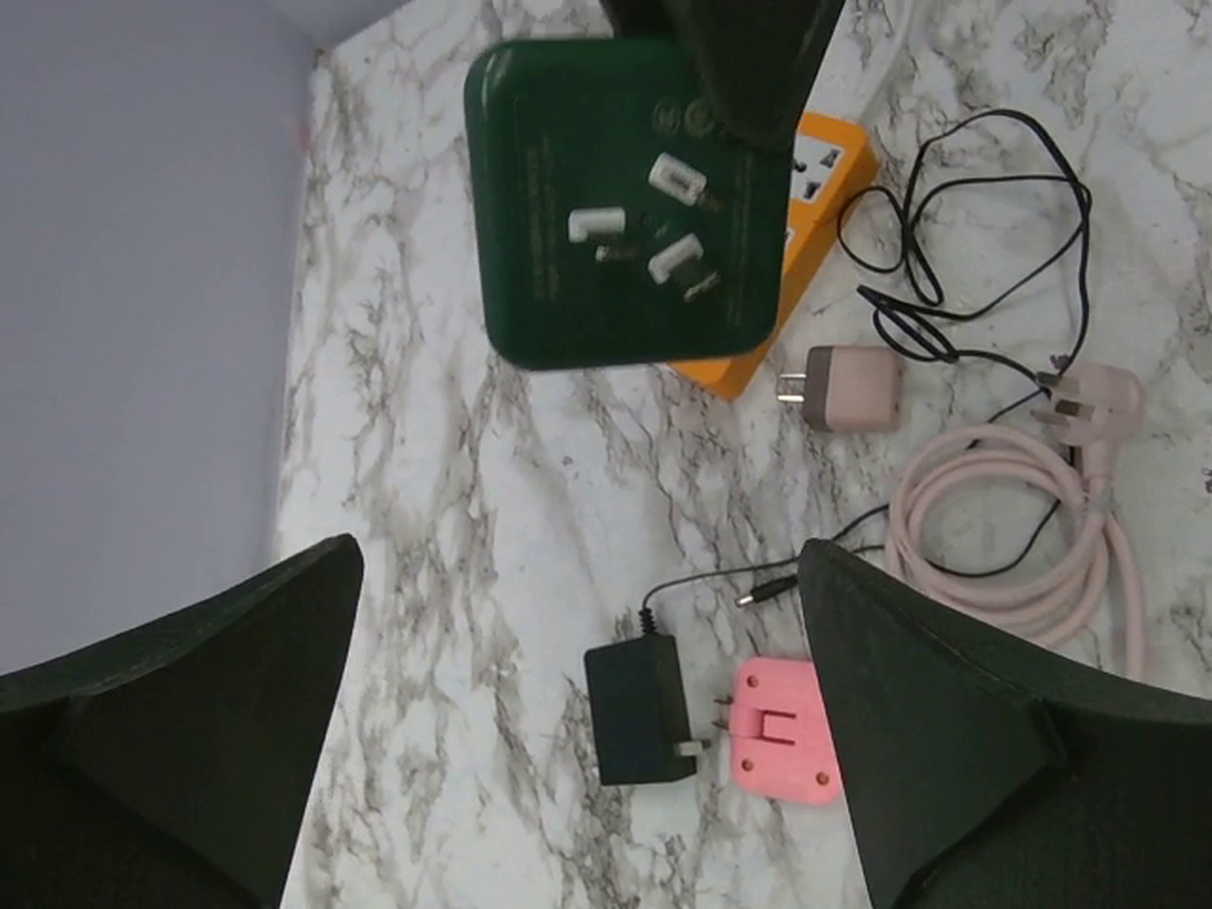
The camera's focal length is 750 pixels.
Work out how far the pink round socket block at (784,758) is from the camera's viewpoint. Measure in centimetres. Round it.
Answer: 35 centimetres
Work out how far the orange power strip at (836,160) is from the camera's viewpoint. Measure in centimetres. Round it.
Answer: 39 centimetres
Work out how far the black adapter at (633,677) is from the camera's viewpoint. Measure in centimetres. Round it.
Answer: 39 centimetres
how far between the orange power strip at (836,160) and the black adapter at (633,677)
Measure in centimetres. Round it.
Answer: 29 centimetres
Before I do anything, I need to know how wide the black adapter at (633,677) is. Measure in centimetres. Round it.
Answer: 5 centimetres
